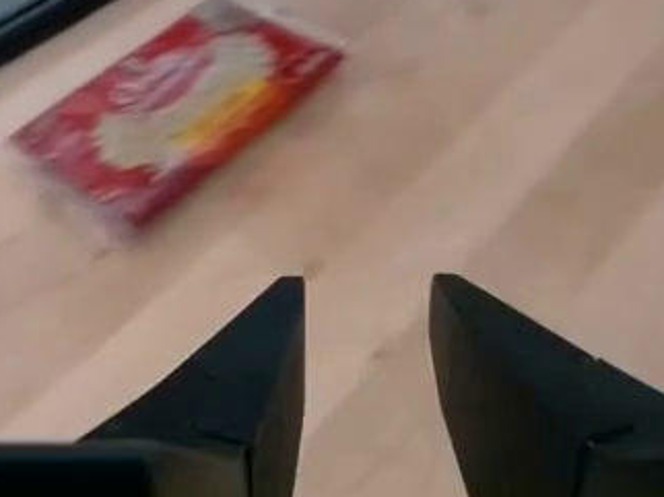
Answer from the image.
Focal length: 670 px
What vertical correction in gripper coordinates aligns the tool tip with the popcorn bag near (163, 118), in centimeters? down by 2.2 cm
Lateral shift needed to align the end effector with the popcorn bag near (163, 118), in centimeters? left by 8.6 cm
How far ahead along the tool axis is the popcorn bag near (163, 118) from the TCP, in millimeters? around 244 mm
